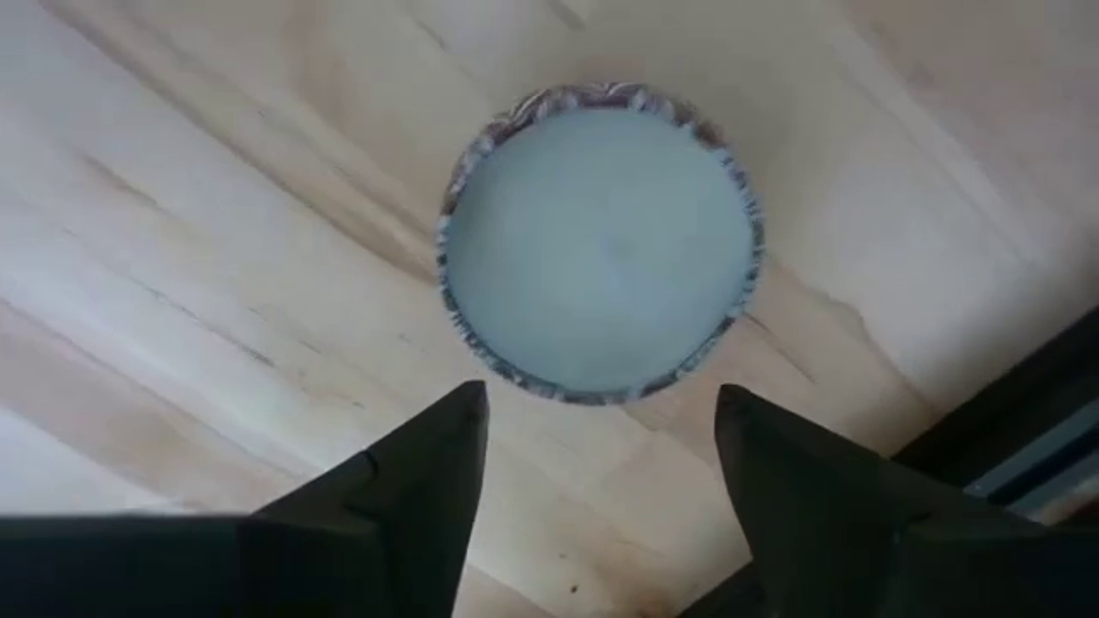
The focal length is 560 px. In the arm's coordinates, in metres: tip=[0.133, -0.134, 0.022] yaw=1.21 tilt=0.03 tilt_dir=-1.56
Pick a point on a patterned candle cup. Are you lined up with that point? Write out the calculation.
Patterned candle cup: at (598, 244)
Spot straight below the gripper: (600, 384)
Offset right in the image ≈ -0.001 m
Offset up in the image ≈ 0.029 m
Image right, in the arm's axes = (cos(yaw), sin(yaw)) = (cos(1.21), sin(1.21)) = (0.353, 0.936)
Image up, in the arm's axes = (-sin(yaw), cos(yaw)) = (-0.936, 0.353)
Move = offset right · image right + offset up · image up = -0.001 · (0.353, 0.936) + 0.029 · (-0.936, 0.353) = (-0.027, 0.009) m
Goal = tip + move = (0.133, -0.134) + (-0.027, 0.009) = (0.106, -0.125) m
Distance to move = √((-0.027)² + 0.009²) = 0.028 m
Lined up (within 0.02 m)? 0.028 ≥ 0.02, so no
